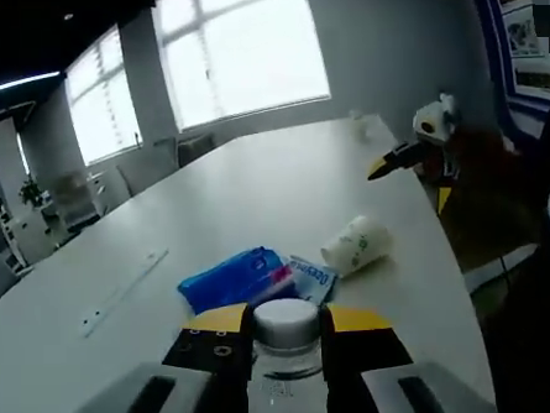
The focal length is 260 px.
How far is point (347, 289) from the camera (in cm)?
33.5
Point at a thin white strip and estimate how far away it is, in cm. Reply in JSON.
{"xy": [122, 291], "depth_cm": 41.3}
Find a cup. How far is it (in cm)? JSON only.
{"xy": [355, 244], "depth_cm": 34.3}
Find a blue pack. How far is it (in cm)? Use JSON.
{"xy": [234, 278], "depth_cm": 29.0}
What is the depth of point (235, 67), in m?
2.399
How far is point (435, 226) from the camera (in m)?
0.414
